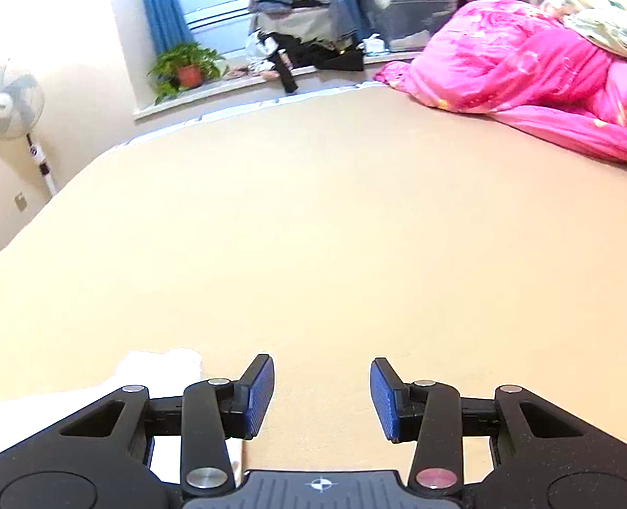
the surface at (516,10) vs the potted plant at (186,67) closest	the surface at (516,10)
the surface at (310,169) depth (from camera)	76 cm
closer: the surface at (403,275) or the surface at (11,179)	the surface at (403,275)
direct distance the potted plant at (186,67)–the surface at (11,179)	127 cm
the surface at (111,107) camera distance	188 cm
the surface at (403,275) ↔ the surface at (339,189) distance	26 cm
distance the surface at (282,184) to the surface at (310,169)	7 cm
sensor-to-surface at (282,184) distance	72 cm
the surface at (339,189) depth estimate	66 cm
